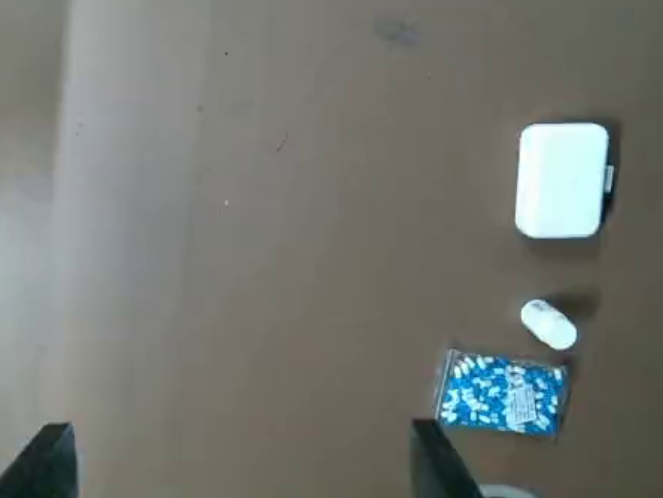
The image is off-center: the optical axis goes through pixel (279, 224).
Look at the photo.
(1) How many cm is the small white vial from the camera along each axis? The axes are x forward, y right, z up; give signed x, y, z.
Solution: (56.7, 26.0, -9.4)
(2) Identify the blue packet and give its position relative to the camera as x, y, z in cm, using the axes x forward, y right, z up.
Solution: (61.0, 22.8, -17.9)
